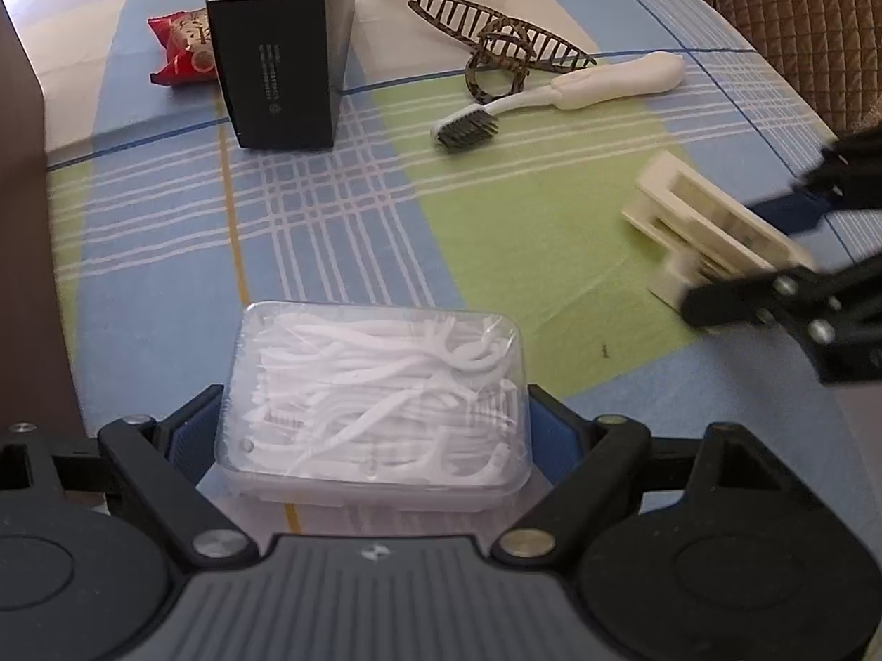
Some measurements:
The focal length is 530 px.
> The floss-pick box located at (377, 401), length end to end (centimetres)? Number only.
8.1
> So how far away from us is the floss-pick box located at (377, 401) in this picture (centimetres)? Number only.
13.3
